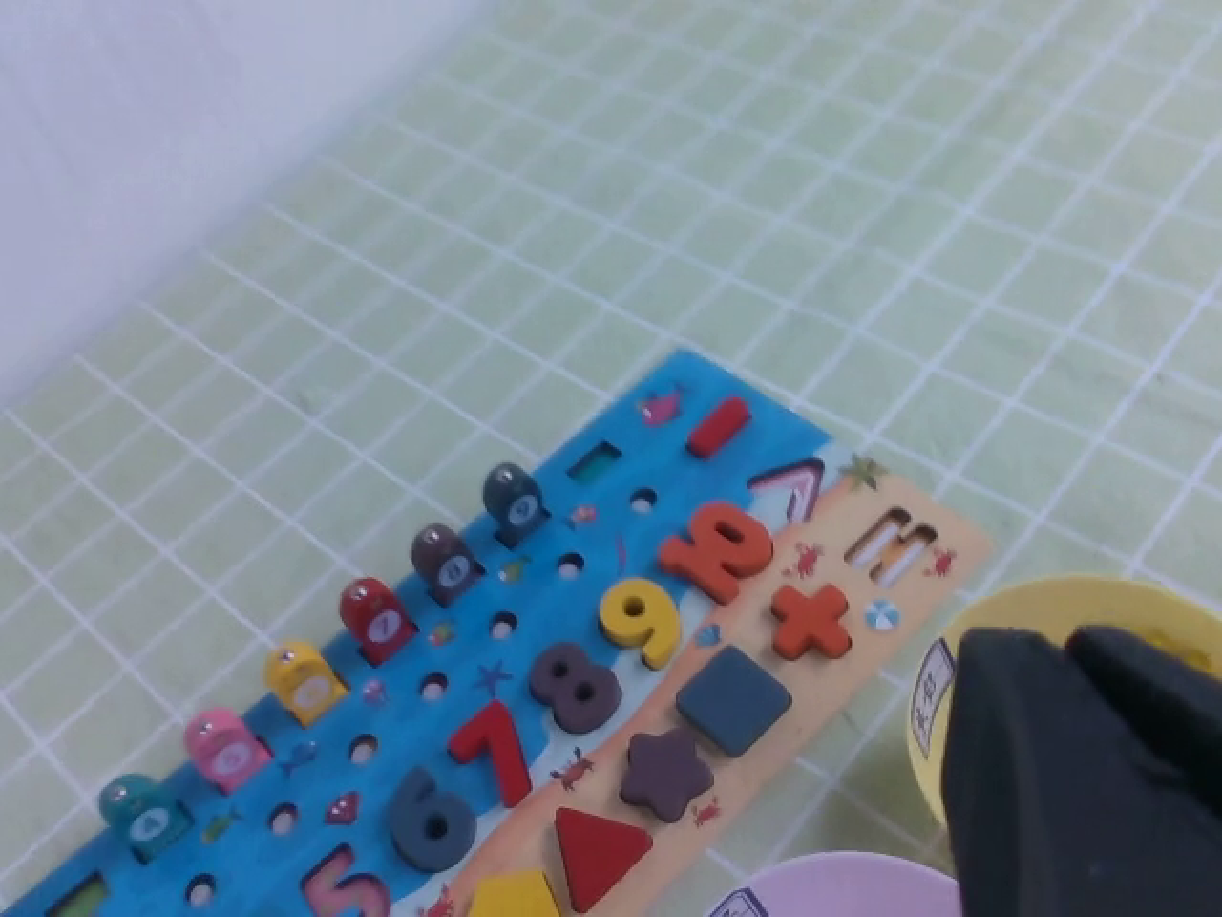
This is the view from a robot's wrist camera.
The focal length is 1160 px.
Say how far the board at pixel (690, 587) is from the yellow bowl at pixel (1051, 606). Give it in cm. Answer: 14.2 cm or so.
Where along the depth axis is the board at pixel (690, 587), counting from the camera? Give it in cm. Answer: 48.2 cm or so.
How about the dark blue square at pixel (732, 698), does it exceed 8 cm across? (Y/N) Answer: N
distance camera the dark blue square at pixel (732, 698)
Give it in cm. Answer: Roughly 43.9 cm.
